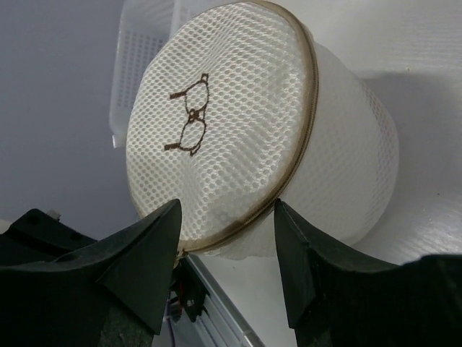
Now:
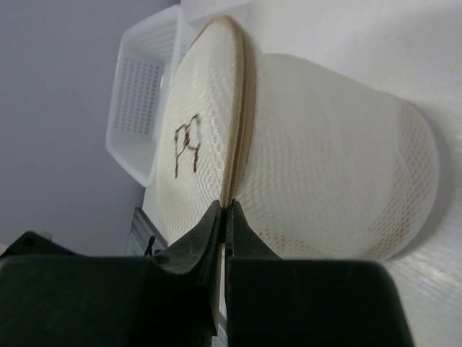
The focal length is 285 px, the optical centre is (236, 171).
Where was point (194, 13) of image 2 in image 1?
out of view
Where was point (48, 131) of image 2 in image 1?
[49, 109]
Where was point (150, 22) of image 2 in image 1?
out of view
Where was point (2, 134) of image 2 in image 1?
[2, 112]
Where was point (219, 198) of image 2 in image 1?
moved
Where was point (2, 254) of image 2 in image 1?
moved
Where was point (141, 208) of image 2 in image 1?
hidden
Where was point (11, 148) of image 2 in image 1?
[12, 126]
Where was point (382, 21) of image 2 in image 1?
out of view
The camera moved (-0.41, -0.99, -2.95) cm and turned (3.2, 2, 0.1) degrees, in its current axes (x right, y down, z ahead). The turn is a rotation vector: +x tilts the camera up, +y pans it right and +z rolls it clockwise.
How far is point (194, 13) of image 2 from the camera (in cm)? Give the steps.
Match in image 1: out of view, so can't triangulate
Depth ≈ 58.0 cm
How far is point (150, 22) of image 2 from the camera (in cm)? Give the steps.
Match in image 1: out of view, so can't triangulate
Depth ≈ 46.9 cm
